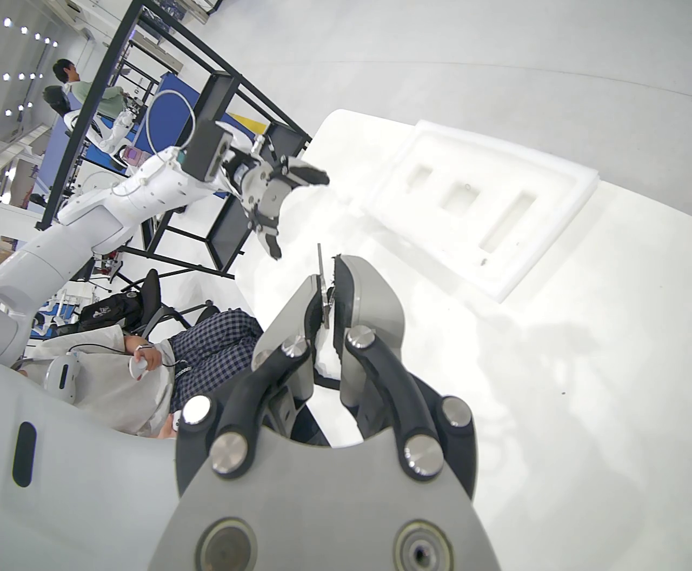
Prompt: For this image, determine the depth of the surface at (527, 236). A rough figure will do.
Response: About 34cm.

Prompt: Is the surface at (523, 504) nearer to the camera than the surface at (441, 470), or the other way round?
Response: The surface at (441, 470).

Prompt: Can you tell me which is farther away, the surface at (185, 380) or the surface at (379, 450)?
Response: The surface at (185, 380).

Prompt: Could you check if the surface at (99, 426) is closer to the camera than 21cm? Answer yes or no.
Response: No.

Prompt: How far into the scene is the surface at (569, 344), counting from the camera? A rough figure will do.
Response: About 31cm.

